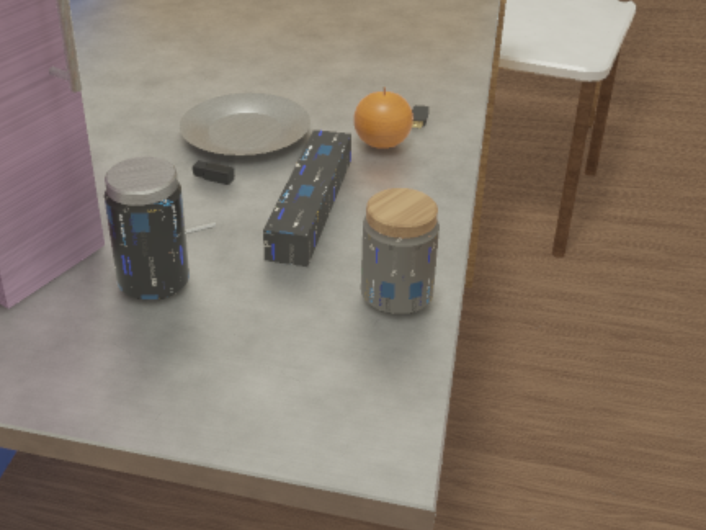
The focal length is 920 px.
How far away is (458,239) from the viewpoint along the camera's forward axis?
956 millimetres

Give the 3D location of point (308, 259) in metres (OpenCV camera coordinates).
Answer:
(-0.045, -0.006, 0.907)

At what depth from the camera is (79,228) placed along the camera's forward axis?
885 millimetres

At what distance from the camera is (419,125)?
1137mm

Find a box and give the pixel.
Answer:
[308,198]

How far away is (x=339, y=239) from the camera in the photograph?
95.1cm

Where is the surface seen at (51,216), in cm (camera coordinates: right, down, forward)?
(-28.7, -4.5, 84.6)

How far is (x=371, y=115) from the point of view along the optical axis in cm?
106.2

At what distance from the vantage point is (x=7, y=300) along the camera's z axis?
836 millimetres

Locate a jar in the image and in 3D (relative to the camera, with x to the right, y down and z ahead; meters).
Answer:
(399,251), at (0.040, -0.012, 0.808)

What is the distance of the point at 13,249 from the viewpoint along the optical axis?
0.820 metres

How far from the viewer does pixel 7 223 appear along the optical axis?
801 mm

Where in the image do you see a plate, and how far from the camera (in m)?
(244, 123), 1.140 m
